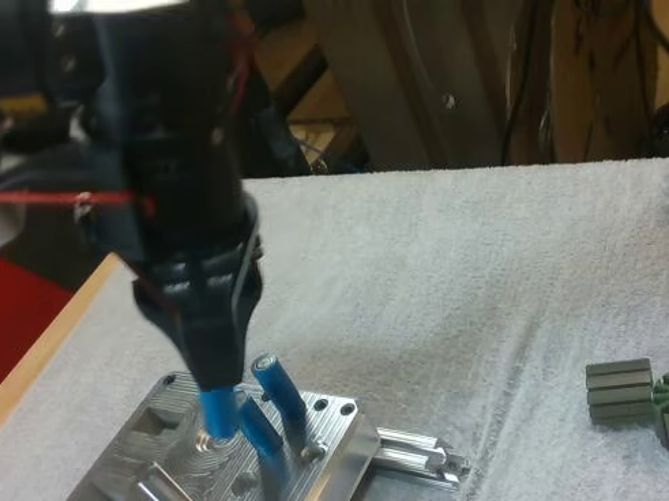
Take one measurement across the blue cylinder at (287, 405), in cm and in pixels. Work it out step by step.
True size ≈ 6.3 cm
Edges: (262, 355), (306, 441)
Size in the image = √((306 - 262)² + (441 - 355)²) = 97 px
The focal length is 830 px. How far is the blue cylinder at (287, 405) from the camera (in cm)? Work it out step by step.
Distance = focal length · true size / size in the image = 830 · 6.3 / 97 = 53.9 cm
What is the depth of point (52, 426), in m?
0.723
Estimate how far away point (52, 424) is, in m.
0.725
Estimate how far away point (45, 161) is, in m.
0.326
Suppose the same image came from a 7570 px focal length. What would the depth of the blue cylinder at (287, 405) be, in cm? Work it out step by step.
Distance = focal length · true size / size in the image = 7570 · 6.3 / 97 = 491.7 cm
